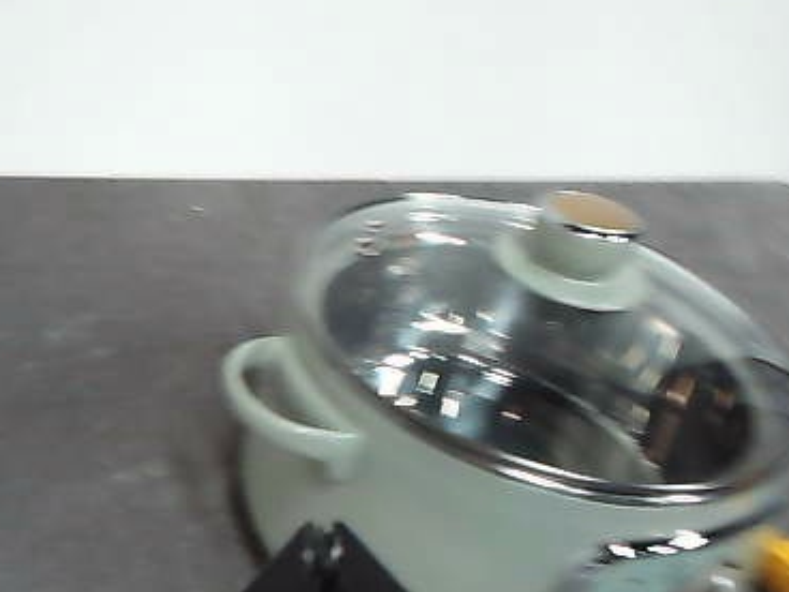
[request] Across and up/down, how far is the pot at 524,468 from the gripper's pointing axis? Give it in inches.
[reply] 2.9 in right / 3.5 in down.
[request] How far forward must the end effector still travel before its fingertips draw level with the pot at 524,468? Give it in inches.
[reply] 8.0 in.
